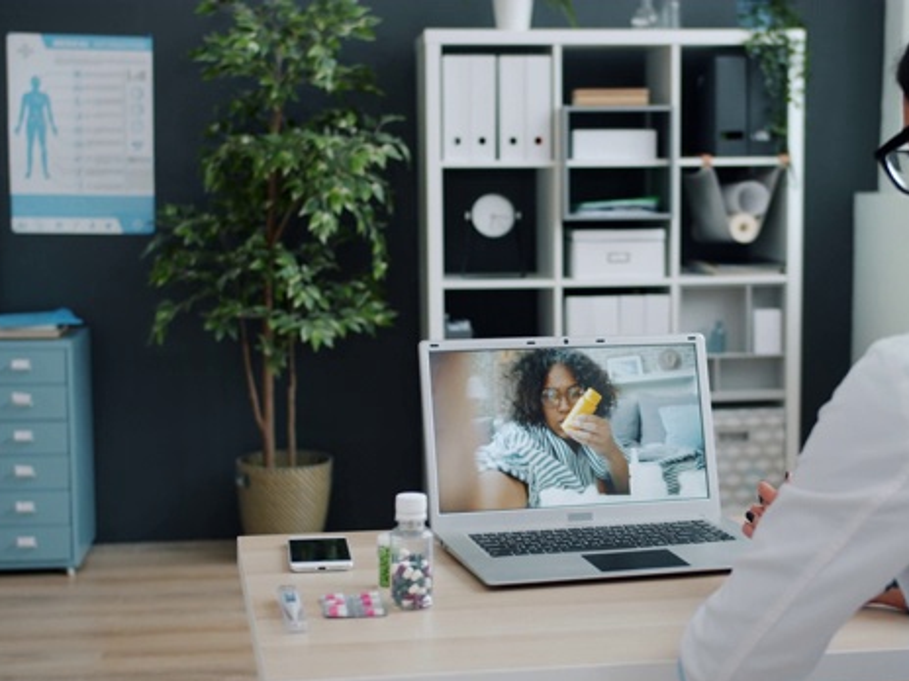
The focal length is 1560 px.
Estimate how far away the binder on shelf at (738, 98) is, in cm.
496.5
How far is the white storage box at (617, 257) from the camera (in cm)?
496.5
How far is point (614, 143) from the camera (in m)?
4.941
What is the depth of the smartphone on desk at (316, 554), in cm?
223.6
